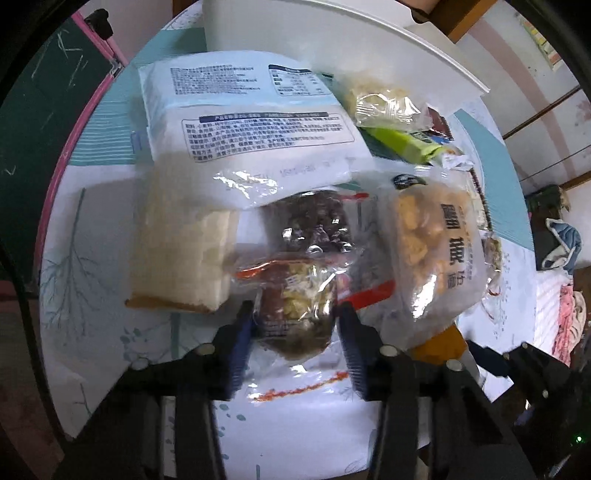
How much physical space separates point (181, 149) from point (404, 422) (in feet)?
0.409

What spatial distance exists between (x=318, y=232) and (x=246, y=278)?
0.048 meters

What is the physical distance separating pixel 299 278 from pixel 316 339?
3.0 centimetres

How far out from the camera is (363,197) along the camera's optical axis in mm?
135

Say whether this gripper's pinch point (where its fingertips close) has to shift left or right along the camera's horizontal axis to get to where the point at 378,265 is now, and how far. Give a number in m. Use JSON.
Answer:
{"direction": "right", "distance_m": 0.051}

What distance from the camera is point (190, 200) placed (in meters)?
0.086

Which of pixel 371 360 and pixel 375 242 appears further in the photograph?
pixel 375 242

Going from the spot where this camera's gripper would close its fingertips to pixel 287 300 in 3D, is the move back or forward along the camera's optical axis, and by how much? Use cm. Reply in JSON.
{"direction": "back", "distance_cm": 3.4}

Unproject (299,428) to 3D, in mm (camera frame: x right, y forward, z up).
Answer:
(3, 116, -117)

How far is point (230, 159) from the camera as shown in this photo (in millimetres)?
95

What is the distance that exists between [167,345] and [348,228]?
127mm

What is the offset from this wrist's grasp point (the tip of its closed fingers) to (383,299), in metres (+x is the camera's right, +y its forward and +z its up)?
(0.055, 0.000, 0.005)

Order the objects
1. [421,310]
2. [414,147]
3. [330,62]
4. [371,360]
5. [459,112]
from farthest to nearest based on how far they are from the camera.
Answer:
[459,112], [330,62], [414,147], [421,310], [371,360]

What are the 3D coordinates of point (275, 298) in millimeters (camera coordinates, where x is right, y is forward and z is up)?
(-8, 97, -21)

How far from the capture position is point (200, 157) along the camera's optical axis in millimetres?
87

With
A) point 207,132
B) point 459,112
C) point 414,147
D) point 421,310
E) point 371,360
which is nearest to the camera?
point 371,360

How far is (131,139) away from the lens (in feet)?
0.408

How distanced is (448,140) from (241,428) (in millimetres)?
306

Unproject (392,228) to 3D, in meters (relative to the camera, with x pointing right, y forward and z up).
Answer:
(0.056, 0.121, 0.013)

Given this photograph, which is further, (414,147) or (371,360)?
(414,147)

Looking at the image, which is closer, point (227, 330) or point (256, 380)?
point (227, 330)

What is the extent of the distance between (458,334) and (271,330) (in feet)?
0.465

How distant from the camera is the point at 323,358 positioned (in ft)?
0.422

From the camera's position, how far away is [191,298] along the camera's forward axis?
0.108m

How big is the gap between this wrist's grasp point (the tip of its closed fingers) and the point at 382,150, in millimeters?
147

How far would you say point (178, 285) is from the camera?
108mm

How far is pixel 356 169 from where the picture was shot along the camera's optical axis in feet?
0.434
